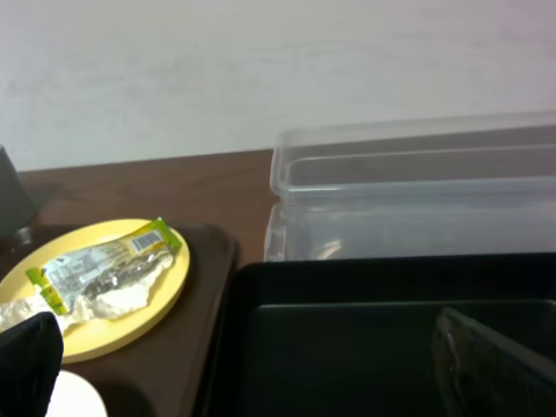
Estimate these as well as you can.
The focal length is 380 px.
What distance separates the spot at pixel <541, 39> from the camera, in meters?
0.541 m.

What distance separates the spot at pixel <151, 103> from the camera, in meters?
0.567 m.

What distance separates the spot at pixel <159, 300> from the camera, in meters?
0.321 m.

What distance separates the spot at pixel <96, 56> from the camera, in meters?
0.528 m.

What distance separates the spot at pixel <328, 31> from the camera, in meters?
0.525 m.

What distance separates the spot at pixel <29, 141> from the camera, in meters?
0.592 m.

